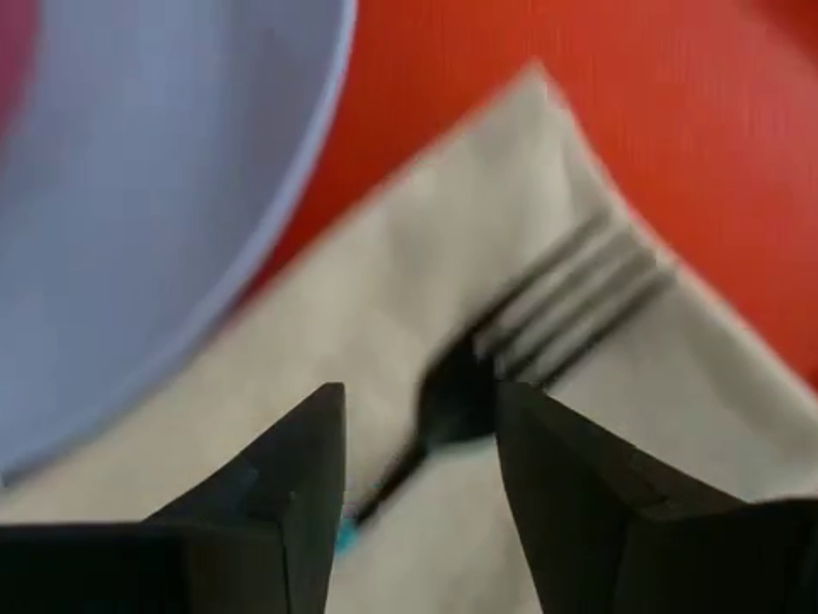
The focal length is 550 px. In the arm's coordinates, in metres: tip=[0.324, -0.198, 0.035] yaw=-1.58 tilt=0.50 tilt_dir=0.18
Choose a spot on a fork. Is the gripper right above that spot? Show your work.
Fork: pixel (527, 333)
Where the gripper would land: (418, 396)
Error right in the image ~ 0.029 m
Error up in the image ~ 0.016 m
Image right, in the arm's axes = (cos(yaw), sin(yaw)) = (cos(-1.58), sin(-1.58)) = (-0.009, -1.000)
Image up, in the arm's axes = (-sin(yaw), cos(yaw)) = (1.000, -0.009)
Move = error right * image right + error up * image up = 0.029 * (-0.009, -1.000) + 0.016 * (1.000, -0.009) = (0.016, -0.029) m
New position = tip + move = (0.324, -0.198) + (0.016, -0.029) = (0.340, -0.227) m
Distance to move = sqrt(0.016**2 + (-0.029)**2) = 0.033 m
Lined up (within 0.02 m)? 0.033 >= 0.02, so no
